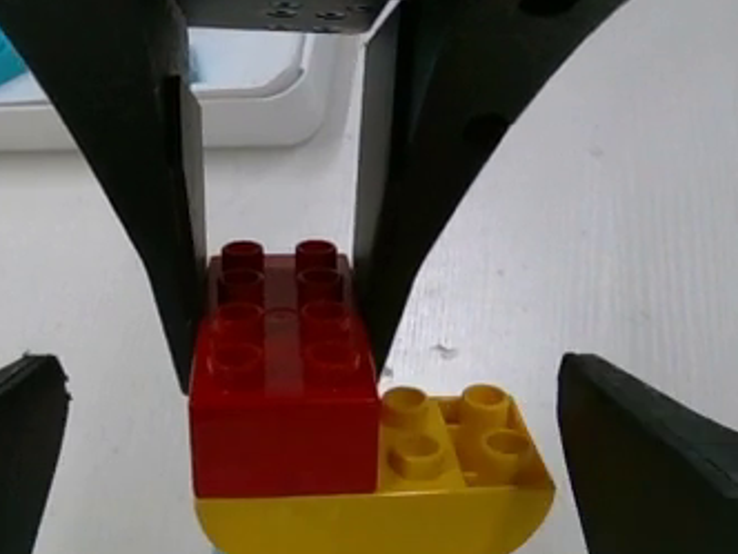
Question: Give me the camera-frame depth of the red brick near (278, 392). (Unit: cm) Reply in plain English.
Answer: Approximately 14 cm.

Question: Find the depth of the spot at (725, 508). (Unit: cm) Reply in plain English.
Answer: Roughly 9 cm from the viewpoint.

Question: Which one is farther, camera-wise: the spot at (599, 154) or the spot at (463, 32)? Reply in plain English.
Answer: The spot at (599, 154) is deeper.

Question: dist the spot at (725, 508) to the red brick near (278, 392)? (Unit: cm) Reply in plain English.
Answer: Best guess: 8 cm.

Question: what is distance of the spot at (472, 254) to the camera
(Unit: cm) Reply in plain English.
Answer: I'd estimate 41 cm.

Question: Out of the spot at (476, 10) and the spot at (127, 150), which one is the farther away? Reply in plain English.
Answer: I think the spot at (127, 150).

